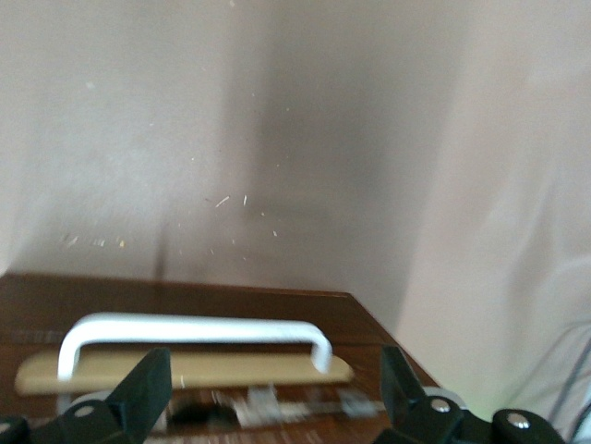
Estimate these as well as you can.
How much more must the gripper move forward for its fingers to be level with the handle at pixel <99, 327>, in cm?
4.7
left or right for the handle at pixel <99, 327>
left
